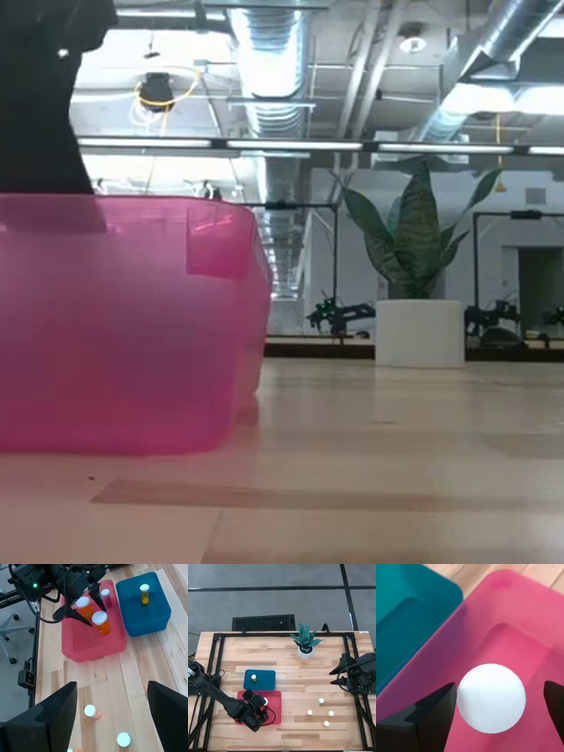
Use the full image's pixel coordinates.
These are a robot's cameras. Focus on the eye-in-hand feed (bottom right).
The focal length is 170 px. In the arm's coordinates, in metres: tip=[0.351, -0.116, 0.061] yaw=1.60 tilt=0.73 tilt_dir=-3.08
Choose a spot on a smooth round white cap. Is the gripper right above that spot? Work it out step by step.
Smooth round white cap: pixel (491, 698)
Where the gripper would land: (499, 689)
Offset right in the picture ≈ -0.005 m
Offset up in the picture ≈ -0.006 m
Picture right, in the arm's axes = (cos(yaw), sin(yaw)) = (cos(1.60), sin(1.60)) = (-0.029, 1.000)
Picture up, in the arm's axes = (-sin(yaw), cos(yaw)) = (-1.000, -0.029)
Move = offset right * picture right + offset up * picture up = -0.005 * (-0.029, 1.000) + (-0.006) * (-1.000, -0.029) = (0.006, -0.005) m
New position = tip + move = (0.351, -0.116) + (0.006, -0.005) = (0.357, -0.121) m
Length of the move = sqrt(0.006^2 + (-0.005)^2) = 0.008 m
Lined up (within 0.02 m)? 0.008 < 0.02, so yes
